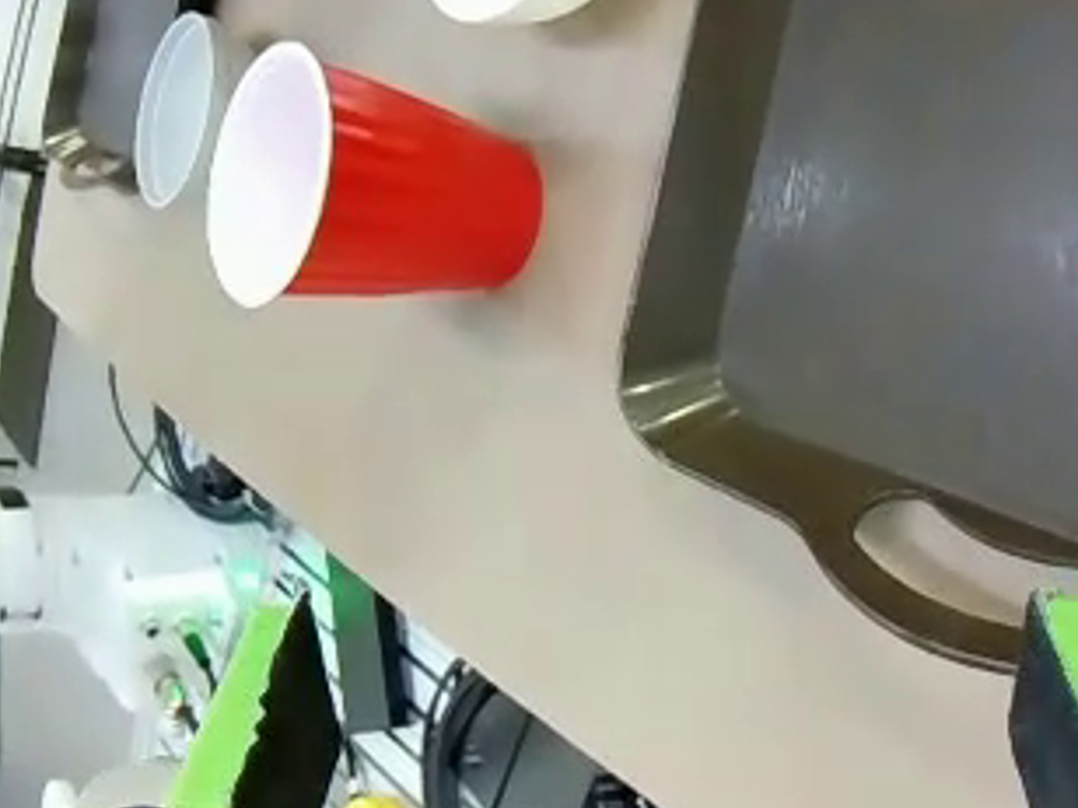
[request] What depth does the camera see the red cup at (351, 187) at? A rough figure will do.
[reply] Depth: 43 cm.
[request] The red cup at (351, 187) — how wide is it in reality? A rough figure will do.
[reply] Roughly 8 cm.
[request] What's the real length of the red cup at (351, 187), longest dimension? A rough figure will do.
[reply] Somewhere around 13 cm.
